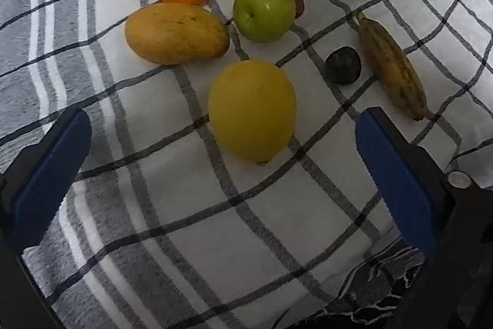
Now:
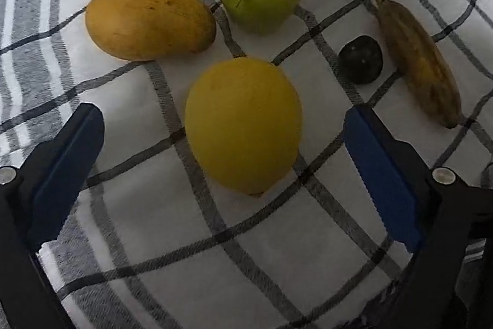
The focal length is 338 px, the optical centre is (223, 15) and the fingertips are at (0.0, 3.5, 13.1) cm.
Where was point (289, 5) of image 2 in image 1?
[286, 22]
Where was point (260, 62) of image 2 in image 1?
[266, 64]
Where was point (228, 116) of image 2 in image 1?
[243, 101]
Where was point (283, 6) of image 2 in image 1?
[282, 23]
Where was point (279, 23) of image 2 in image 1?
[279, 36]
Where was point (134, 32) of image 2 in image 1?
[166, 41]
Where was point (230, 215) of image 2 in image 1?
[241, 183]
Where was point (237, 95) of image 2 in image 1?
[249, 88]
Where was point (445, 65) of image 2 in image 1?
[412, 70]
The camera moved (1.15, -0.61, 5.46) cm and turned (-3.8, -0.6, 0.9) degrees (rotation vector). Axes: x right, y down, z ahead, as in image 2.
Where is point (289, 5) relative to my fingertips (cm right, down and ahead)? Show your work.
In image 1: (286, 22)
Lens distortion: small
Corrected for the turn = (286, 22) rotated by (3.8, 0.6, -0.9) degrees = (290, -1)
Parallax in y = -1 - 5 = -6 px, too small to triangulate
Estimated depth ≈ 19.5 cm
Right of the camera = (x - centre x) · depth / focal length = (289 - 223) · 19.5 / 338 = 3.8 cm
Down from the camera = (y - centre y) · depth / focal length = (5 - 15) · 19.5 / 338 = -0.6 cm
Offset = (right, down, depth) - fingertips = (3.8, -0.6, 19.5) - (0.0, 3.5, 13.1) = (3.8, -4.1, 6.4) cm
Is that point where the fingertips would close? no
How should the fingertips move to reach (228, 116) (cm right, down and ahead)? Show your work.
In image 1: (243, 101)
Lens distortion: small
Corrected for the turn = (243, 101) rotated by (3.8, 0.6, -0.9) degrees = (247, 77)
Parallax in y = 77 - 116 = -39 px
Pixels from centre = 77 - 15 = 62 px
Depth = (focal length · move down - pixels from centre · move ahead) / parallax = (338 · (-0.61) - 62 · 5.46) / (-39) = (-206.18 - 338.52) / (-39) = -544.7 / (-39) = 14.0 cm
Right of the camera = (x - centre x) · depth / focal length = (228 - 223) · 14.0 / 338 = 0.2 cm
Down from the camera = (y - centre y) · depth / focal length = (116 - 15) · 14.0 / 338 = 4.2 cm
Offset = (right, down, depth) - fingertips = (0.2, 4.2, 14.0) - (0.0, 3.5, 13.1) = (0.2, 0.7, 0.9) cm
Is that point where the fingertips would close? maybe
